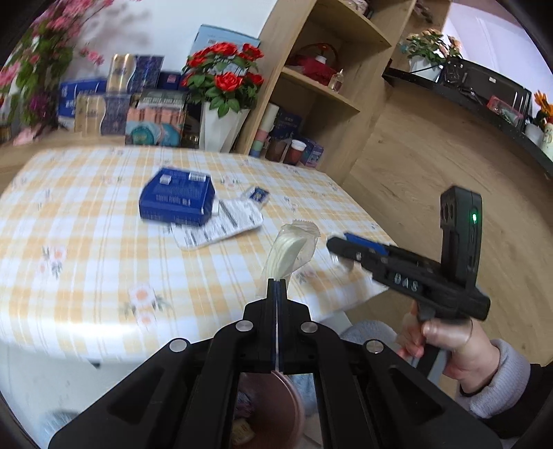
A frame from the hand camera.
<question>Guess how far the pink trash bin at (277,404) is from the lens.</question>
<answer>The pink trash bin at (277,404) sits about 14.5 in away.</answer>
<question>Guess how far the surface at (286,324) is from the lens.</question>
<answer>The surface at (286,324) sits about 3.4 in away.</answer>
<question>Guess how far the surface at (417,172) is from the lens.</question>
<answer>The surface at (417,172) sits about 26.9 in away.</answer>
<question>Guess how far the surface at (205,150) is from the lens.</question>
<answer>The surface at (205,150) sits about 27.8 in away.</answer>
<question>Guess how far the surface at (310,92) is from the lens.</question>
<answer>The surface at (310,92) sits about 37.5 in away.</answer>
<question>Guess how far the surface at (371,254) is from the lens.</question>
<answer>The surface at (371,254) sits about 7.0 in away.</answer>
